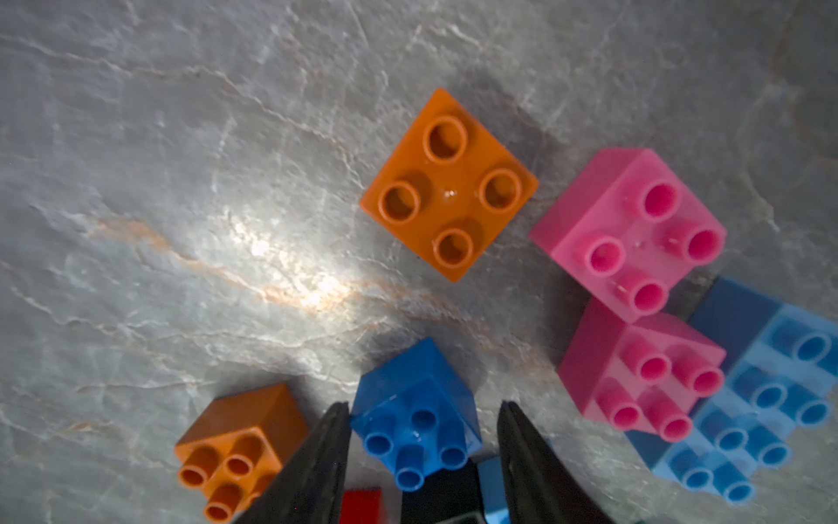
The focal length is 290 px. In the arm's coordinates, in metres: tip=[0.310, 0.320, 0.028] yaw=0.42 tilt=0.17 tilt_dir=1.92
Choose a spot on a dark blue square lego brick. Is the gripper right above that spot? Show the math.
Dark blue square lego brick: at (414, 411)
Spot straight below the gripper: (423, 422)
Error right in the picture ≈ -0.003 m
Error up in the picture ≈ 0.010 m
Picture right, in the arm's axes = (cos(yaw), sin(yaw)) = (cos(0.42), sin(0.42)) = (0.913, 0.408)
Picture up, in the arm's axes = (-sin(yaw), cos(yaw)) = (-0.408, 0.913)
Move = error right × picture right + error up × picture up = -0.003 × (0.913, 0.408) + 0.010 × (-0.408, 0.913) = (-0.007, 0.008) m
Target = tip + move = (0.310, 0.320) + (-0.007, 0.008) = (0.303, 0.328) m
Length of the move = √((-0.007)² + 0.008²) = 0.011 m
Lined up (within 0.02 m)? 0.011 < 0.02, so yes
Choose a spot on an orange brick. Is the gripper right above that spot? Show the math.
Orange brick: at (449, 190)
Spot straight below the gripper: (423, 422)
Error right in the picture ≈ 0.005 m
Error up in the picture ≈ 0.069 m
Picture right, in the arm's axes = (cos(yaw), sin(yaw)) = (cos(0.42), sin(0.42)) = (0.913, 0.408)
Picture up, in the arm's axes = (-sin(yaw), cos(yaw)) = (-0.408, 0.913)
Move = error right × picture right + error up × picture up = 0.005 × (0.913, 0.408) + 0.069 × (-0.408, 0.913) = (-0.024, 0.065) m
Target = tip + move = (0.310, 0.320) + (-0.024, 0.065) = (0.286, 0.385) m
Length of the move = √((-0.024)² + 0.065²) = 0.069 m
Lined up (within 0.02 m)? 0.069 ≥ 0.02, so no
